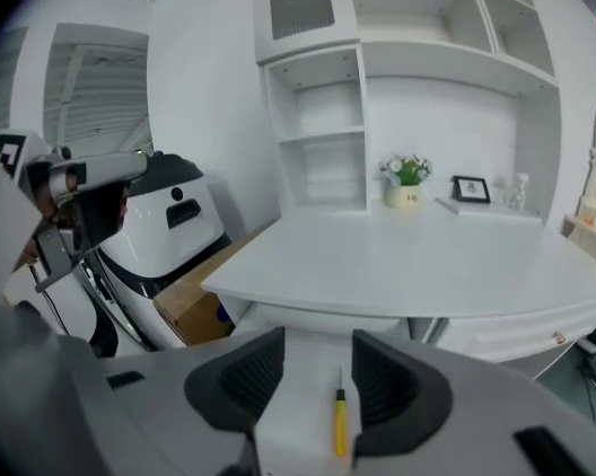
Distance of point (238, 228) from the lens? Roughly is fine.
Answer:
104 centimetres from the camera.
So how far away from us is point (255, 249) in this picture? Roughly is fine.
Answer:
Point (255, 249) sits about 39 centimetres away.
Give me the depth of point (438, 287). Roughly is fine.
Answer:
It's 19 centimetres away.
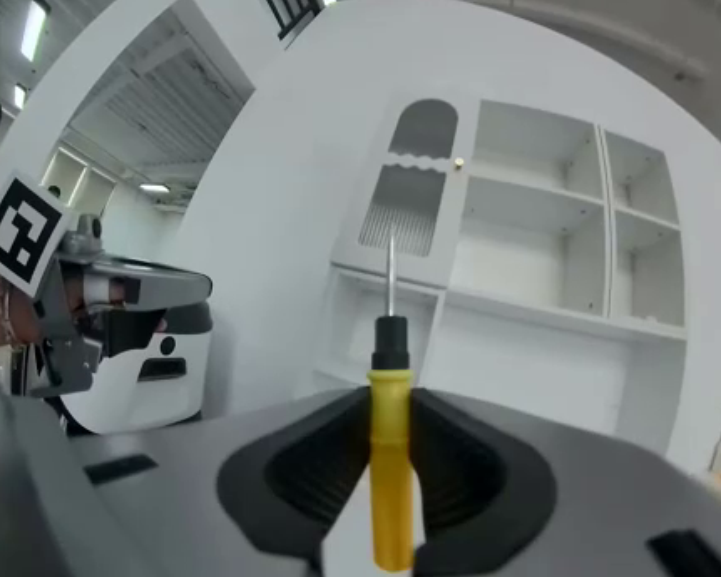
Distance of the screwdriver at (390, 470) from the lens? Roughly is fine.
Answer:
10 centimetres from the camera.
So how far away from us is point (241, 335) in this picture? Roughly is fine.
Answer:
Point (241, 335) sits about 99 centimetres away.
Give me the depth of point (624, 250). Roughly is fine.
Answer:
It's 58 centimetres away.
